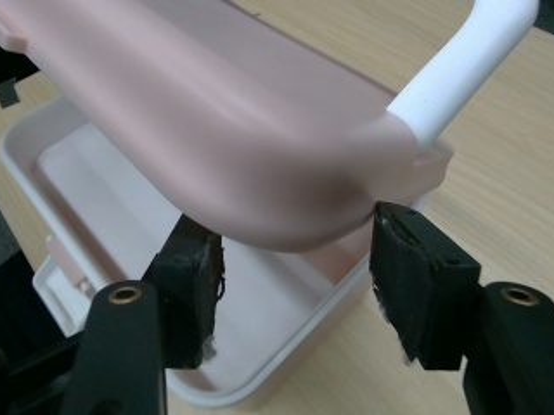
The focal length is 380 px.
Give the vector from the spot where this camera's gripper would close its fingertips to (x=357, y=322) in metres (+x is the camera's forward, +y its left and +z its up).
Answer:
(0.175, -0.056, -0.081)

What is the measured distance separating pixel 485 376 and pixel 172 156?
0.077m

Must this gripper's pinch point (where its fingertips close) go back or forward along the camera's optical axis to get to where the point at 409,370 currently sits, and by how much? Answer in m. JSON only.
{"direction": "forward", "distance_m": 0.156}

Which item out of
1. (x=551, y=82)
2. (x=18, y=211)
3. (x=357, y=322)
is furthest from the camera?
(x=551, y=82)

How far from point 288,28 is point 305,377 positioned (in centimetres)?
41.0

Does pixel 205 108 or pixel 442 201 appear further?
pixel 442 201

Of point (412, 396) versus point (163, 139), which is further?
point (412, 396)

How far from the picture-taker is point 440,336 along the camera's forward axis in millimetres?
74

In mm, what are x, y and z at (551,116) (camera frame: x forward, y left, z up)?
(385, -276, 92)

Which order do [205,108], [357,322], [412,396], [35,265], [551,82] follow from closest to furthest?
[205,108], [412,396], [357,322], [35,265], [551,82]

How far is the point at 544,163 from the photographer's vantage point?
0.356 metres

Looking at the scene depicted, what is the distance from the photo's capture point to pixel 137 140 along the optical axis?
0.300 feet

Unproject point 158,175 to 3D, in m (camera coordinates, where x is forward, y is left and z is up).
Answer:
(0.089, 0.028, 0.008)

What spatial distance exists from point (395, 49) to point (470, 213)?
8.98 inches

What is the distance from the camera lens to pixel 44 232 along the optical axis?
332 mm

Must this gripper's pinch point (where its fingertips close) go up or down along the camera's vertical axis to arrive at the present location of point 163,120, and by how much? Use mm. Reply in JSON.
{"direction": "up", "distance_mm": 27}

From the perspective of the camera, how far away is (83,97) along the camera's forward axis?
105 mm

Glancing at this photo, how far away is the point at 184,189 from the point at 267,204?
0.020 m

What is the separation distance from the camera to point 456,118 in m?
0.389

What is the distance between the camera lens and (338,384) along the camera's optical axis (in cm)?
26.6

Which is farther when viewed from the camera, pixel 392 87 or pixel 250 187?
pixel 392 87

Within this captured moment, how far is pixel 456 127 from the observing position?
0.383 meters

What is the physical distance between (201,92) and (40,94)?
450mm

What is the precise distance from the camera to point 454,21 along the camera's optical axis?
475 mm

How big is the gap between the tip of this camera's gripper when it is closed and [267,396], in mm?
181

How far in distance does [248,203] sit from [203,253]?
14 mm

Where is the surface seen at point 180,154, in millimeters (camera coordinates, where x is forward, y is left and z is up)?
(85, 22, 12)
